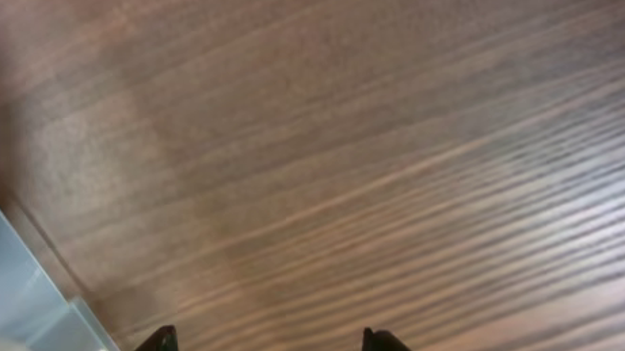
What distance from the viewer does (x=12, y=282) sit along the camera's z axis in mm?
243

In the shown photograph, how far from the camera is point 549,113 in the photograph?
0.744 feet

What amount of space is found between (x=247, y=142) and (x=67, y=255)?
12.4 cm

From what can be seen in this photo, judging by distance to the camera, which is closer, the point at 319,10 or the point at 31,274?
the point at 319,10

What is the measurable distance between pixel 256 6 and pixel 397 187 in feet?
0.378

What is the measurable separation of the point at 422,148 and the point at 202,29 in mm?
125

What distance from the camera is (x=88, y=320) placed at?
9.88 inches

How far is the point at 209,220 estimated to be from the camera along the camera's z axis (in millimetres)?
237

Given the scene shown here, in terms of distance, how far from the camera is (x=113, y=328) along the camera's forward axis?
0.254 meters

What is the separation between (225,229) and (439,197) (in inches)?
4.57

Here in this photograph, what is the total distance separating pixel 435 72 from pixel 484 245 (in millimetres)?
98

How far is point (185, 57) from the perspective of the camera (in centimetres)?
21.5

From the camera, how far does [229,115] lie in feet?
0.731

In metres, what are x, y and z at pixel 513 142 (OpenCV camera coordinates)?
(0.101, -0.016, 0.230)

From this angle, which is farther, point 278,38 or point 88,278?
point 88,278

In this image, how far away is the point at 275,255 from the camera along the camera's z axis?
0.799ft

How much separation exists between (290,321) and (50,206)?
0.150m

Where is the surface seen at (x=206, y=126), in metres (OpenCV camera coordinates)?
(-0.055, -0.025, 0.224)

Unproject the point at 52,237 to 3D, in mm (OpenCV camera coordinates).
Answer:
(-148, 35, 238)

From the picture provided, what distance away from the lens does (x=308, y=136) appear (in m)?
0.227
